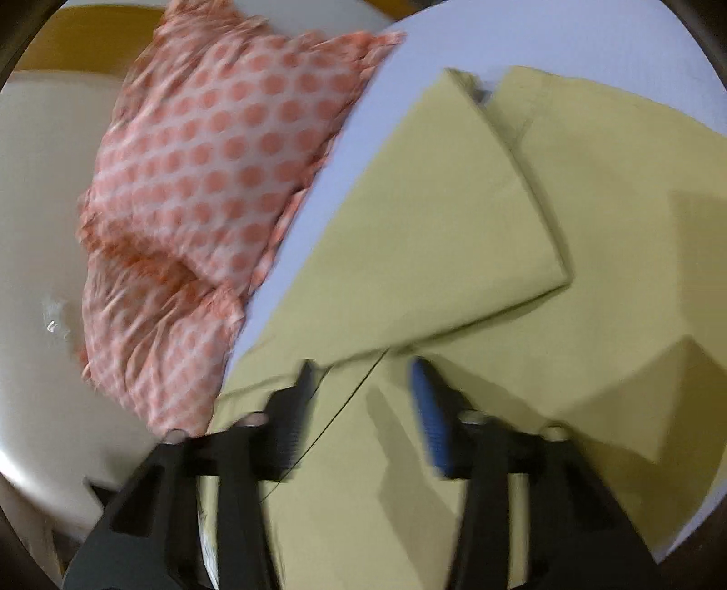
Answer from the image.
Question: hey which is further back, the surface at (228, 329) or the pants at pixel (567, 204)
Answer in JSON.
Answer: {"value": "surface at (228, 329)"}

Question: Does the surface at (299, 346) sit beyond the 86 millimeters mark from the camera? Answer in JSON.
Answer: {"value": true}

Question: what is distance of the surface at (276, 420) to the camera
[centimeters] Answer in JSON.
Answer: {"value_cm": 7.6}

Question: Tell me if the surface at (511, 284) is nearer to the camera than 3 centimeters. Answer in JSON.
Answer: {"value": false}

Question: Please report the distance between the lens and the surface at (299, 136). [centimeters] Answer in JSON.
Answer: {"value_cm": 27.3}

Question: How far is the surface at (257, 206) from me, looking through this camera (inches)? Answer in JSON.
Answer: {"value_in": 11.8}

